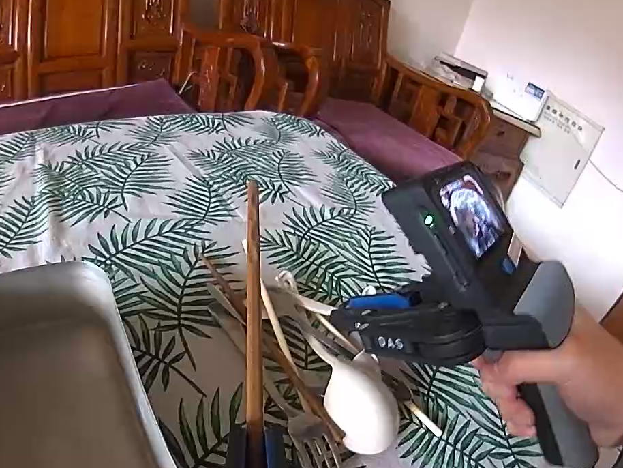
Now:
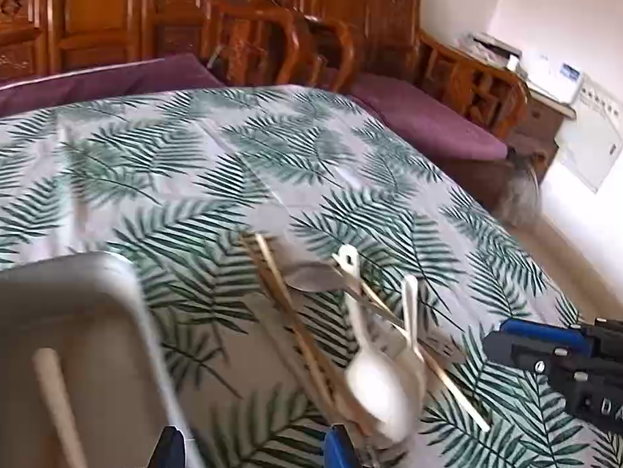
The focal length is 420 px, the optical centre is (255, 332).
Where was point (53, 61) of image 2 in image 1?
[30, 84]
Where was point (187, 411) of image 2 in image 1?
[156, 408]
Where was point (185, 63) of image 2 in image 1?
[158, 89]
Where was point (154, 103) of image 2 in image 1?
[127, 127]
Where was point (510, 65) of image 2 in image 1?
[476, 85]
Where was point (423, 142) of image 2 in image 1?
[386, 162]
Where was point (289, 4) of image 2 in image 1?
[259, 30]
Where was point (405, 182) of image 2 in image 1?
[364, 200]
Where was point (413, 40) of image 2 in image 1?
[380, 64]
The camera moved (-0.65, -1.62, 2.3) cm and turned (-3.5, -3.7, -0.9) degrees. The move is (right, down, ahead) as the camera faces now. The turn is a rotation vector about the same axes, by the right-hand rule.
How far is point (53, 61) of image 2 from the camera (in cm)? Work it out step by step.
Same point in image 1: (30, 84)
Lens distortion: too large to triangulate
Estimated depth ≈ 89.1 cm
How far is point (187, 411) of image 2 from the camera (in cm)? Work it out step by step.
Same point in image 1: (156, 408)
Lens distortion: small
Without the rotation = (156, 408) rotated by (3.5, 3.7, 0.9) degrees = (184, 380)
Disparity in y = 380 - 411 = -31 px
Pixels from centre = 380 - 332 = 48 px
Depth = (focal length * move down - pixels from centre * move ahead) / disparity = (420 * (-1.62) - 48 * 2.3) / (-31) = (-680.4 - 110.4) / (-31) = -790.8 / (-31) = 25.5 cm
